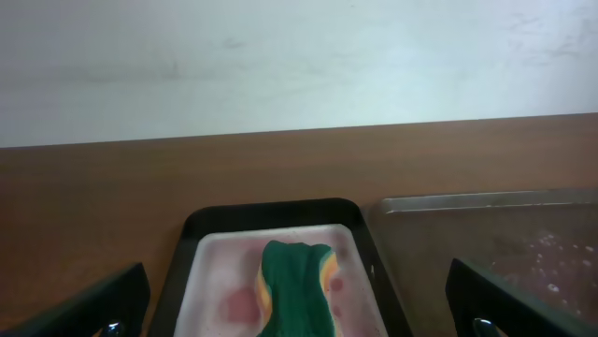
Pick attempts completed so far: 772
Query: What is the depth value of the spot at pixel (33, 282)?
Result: Approx. 30.4 centimetres
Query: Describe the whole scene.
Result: A brown surface stands against a pale wall, with a black-rimmed, pale pink-lined tray on it holding a green item with orange-yellow edges. To the right is a greyish-brown panel or tray with a lighter edge. Two dark gripper fingers show at the lower corners.
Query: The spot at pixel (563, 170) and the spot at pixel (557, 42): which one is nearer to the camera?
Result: The spot at pixel (563, 170)
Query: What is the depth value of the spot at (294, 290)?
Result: Approx. 25.3 centimetres
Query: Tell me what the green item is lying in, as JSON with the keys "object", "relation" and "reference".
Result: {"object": "green item", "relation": "in", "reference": "black-rimmed tray"}
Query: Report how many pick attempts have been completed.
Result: So far, 772 pick attempts have been completed.
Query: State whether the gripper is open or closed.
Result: Open
